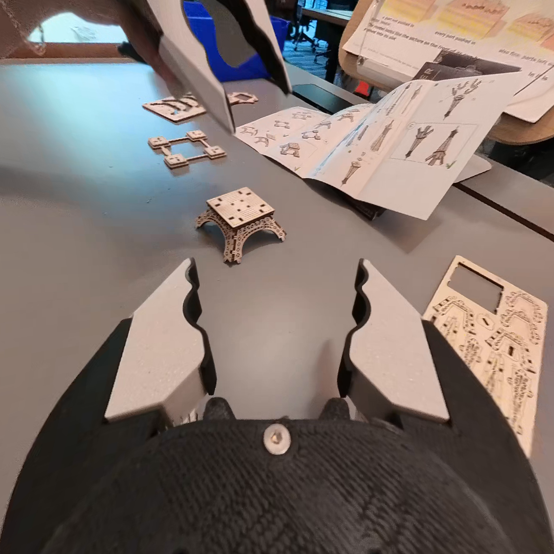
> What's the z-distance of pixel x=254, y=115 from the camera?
about 45.0 cm
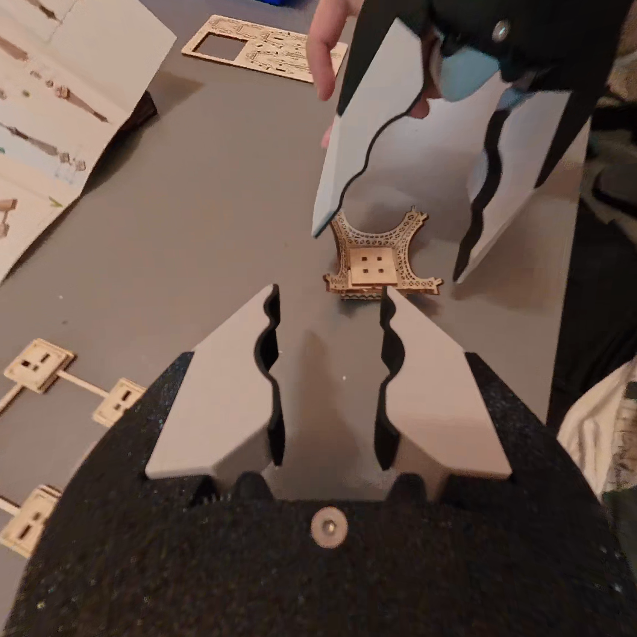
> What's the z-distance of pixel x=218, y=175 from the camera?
about 25.9 cm
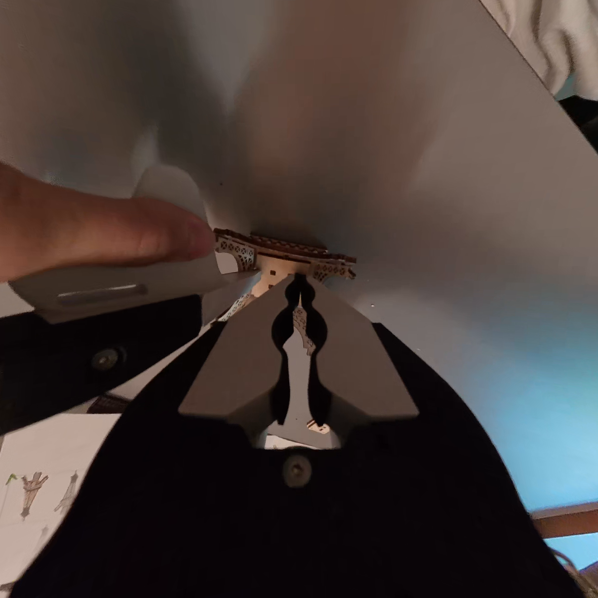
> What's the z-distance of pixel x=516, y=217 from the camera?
about 13.3 cm
